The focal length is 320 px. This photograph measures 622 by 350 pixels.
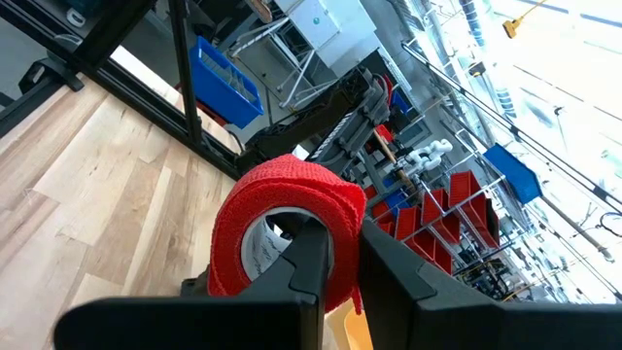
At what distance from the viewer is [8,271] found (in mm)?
296

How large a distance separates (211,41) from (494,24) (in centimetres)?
360.9

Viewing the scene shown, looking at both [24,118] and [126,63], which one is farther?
[126,63]

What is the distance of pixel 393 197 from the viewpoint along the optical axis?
365.6 centimetres

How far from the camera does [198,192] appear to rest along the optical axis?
59.9 centimetres

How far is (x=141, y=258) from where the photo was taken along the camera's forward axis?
41.7cm

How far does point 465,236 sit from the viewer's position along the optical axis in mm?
3561

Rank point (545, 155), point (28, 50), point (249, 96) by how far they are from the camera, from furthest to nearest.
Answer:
point (545, 155)
point (249, 96)
point (28, 50)

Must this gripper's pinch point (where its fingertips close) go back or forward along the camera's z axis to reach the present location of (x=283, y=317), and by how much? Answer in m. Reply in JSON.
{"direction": "back", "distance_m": 0.075}

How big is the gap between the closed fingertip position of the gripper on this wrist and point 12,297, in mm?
351

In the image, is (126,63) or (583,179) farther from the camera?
(583,179)

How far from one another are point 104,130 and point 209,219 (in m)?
0.224

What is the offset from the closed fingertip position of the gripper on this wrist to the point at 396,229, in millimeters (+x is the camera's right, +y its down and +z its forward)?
(874, 546, 3235)

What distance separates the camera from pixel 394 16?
194.16 inches

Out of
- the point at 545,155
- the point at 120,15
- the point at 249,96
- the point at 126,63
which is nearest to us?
the point at 120,15

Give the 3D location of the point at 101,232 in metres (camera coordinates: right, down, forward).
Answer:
(-0.267, 0.071, 0.393)

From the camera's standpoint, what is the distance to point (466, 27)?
176.31 inches

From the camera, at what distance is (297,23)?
14.928 feet

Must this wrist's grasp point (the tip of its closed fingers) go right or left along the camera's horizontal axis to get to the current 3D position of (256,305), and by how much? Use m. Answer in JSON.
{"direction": "left", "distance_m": 0.017}

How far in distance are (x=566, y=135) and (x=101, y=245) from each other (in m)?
5.325

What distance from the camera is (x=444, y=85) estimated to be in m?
5.215

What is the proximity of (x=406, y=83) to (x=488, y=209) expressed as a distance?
2.786 meters

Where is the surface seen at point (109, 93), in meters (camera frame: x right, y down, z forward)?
(-0.368, -0.150, 0.562)

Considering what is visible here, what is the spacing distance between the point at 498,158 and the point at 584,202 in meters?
1.511

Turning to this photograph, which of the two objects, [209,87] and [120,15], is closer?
[120,15]

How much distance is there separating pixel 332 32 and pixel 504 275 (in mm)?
4088

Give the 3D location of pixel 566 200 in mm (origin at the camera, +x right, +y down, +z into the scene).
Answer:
(3111, 293, 3819)
